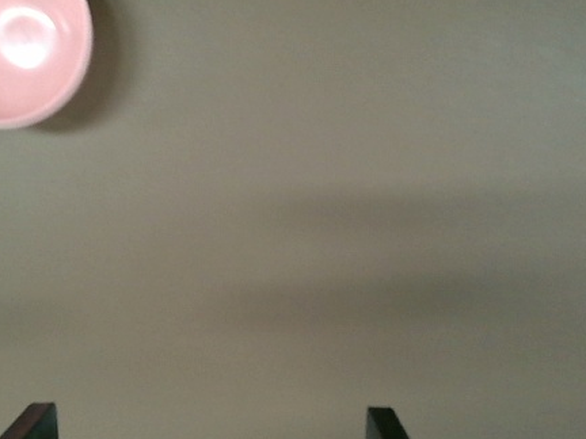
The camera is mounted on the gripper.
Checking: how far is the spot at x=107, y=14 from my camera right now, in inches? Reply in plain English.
The range from the camera to the spot at x=107, y=14 is 16.0 in.
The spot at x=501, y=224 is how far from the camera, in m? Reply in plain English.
The camera sees the spot at x=501, y=224 at a depth of 0.469 m.
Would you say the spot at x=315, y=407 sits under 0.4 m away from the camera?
No.
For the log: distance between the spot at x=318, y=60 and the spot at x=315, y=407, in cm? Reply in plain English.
As the crow flies, the spot at x=318, y=60 to the spot at x=315, y=407 is 30.6 cm.
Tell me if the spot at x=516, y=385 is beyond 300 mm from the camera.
Yes.
